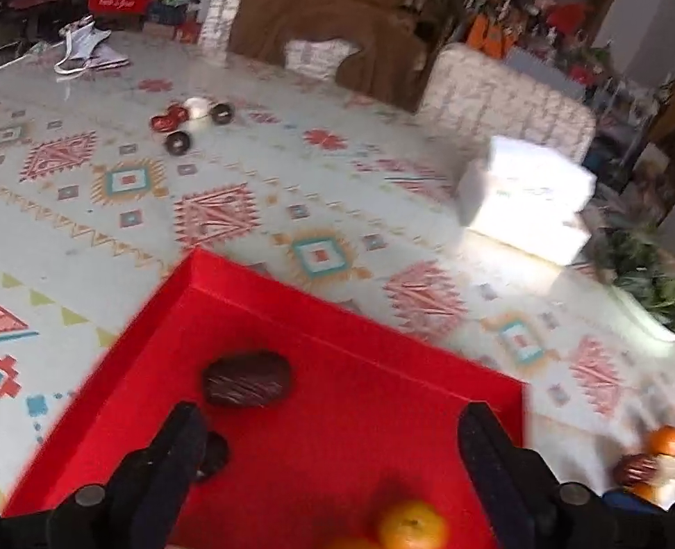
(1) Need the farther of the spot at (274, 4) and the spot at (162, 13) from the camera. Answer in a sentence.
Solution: The more distant is the spot at (162, 13).
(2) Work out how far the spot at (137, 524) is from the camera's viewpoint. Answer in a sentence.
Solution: Its depth is about 66 millimeters.
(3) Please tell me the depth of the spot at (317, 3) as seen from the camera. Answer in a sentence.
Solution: I'd estimate 764 millimeters.
